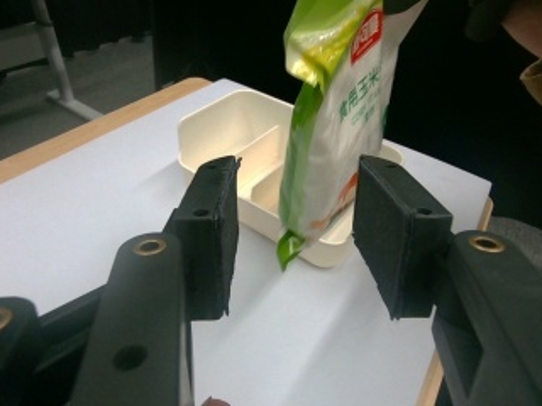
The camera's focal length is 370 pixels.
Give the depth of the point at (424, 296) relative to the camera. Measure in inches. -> Around 3.3 inches
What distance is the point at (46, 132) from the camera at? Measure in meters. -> Around 1.656 meters
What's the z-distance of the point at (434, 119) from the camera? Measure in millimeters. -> Around 1037 millimeters
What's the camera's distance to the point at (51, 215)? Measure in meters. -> Around 0.411 meters
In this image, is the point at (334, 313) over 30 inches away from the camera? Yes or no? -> No
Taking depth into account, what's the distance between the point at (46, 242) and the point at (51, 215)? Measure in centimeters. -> Around 4.2 centimeters
